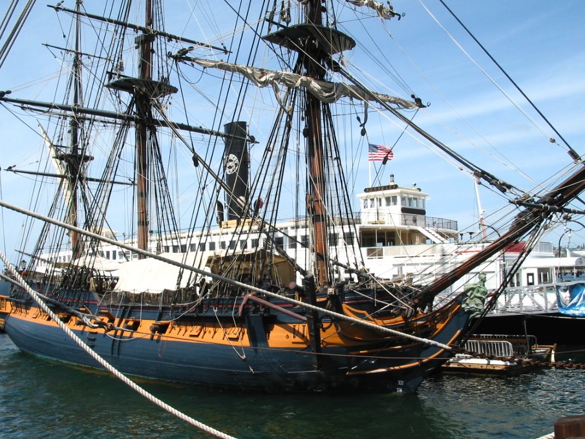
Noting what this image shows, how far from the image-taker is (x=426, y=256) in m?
28.3

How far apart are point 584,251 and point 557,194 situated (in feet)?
227

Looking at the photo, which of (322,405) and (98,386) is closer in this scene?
(322,405)

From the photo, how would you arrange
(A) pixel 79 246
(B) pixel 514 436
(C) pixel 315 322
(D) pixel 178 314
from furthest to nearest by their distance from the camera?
1. (A) pixel 79 246
2. (D) pixel 178 314
3. (C) pixel 315 322
4. (B) pixel 514 436

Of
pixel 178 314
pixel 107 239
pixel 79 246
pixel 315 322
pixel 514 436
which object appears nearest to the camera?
pixel 107 239

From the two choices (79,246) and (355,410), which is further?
(79,246)

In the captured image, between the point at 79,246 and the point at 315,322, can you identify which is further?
the point at 79,246

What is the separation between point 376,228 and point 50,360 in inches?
683

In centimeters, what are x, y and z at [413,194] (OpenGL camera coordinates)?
(746, 151, -3560)

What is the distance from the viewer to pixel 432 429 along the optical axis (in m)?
13.0

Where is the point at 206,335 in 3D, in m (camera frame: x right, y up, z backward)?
(-2.57, -3.48, -17.06)

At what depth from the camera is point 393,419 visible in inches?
539

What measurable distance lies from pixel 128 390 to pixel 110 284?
898 centimetres

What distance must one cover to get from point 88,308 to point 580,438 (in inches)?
803

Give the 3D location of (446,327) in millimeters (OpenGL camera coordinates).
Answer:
(4342, -3050, -16255)

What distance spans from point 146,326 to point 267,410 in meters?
5.99

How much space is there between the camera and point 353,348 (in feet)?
50.0

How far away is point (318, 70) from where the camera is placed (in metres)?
19.4

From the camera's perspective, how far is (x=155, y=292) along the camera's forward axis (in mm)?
20090

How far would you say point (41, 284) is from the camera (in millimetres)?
27187

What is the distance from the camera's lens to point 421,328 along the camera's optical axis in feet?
53.5

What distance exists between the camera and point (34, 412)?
1563 cm

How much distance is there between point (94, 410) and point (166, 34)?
19612 millimetres
